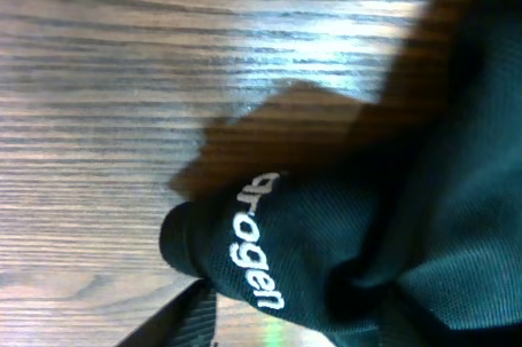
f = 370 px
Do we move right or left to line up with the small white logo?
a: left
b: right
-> a
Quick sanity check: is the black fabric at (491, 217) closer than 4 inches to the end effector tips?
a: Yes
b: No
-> a
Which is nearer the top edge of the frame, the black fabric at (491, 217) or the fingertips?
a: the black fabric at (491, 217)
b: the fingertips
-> a
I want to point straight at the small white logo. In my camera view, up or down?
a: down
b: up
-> b
